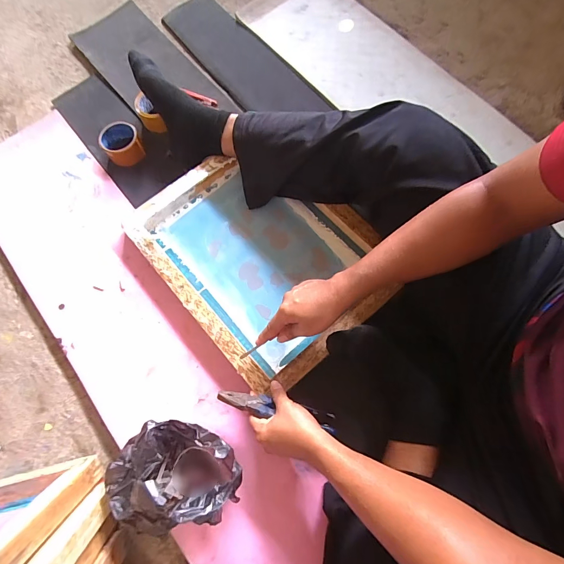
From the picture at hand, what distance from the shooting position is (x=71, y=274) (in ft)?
2.188

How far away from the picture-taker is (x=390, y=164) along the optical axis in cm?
50.4

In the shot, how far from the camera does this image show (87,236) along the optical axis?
693 millimetres

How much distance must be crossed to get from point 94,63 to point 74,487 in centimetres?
93.4

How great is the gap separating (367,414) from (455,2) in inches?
40.83

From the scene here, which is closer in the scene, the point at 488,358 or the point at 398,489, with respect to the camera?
the point at 398,489

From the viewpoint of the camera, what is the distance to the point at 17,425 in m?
0.597

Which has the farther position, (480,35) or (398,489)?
(480,35)

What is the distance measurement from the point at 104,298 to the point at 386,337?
537 millimetres

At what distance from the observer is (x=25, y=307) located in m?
0.662

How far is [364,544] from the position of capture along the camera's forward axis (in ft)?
1.463

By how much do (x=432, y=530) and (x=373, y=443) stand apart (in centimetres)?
19.5

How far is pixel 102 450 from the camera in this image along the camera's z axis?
1.908 feet

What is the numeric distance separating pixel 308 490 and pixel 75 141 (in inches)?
34.64

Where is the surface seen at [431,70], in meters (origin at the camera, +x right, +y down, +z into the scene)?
(0.355, -0.504, 0.783)

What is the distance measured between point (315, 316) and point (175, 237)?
367 millimetres

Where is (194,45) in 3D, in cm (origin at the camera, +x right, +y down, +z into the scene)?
(-21.8, -58.9, 82.1)

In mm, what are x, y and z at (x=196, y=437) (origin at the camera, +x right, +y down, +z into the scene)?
(-142, 258, 544)

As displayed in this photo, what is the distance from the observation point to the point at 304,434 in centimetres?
46.5

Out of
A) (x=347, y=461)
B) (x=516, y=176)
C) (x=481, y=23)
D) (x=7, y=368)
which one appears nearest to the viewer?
(x=516, y=176)

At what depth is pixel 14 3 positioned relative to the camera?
0.906m

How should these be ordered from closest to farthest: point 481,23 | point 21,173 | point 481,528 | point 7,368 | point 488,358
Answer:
point 481,528, point 488,358, point 7,368, point 21,173, point 481,23

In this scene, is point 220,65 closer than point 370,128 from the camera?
No
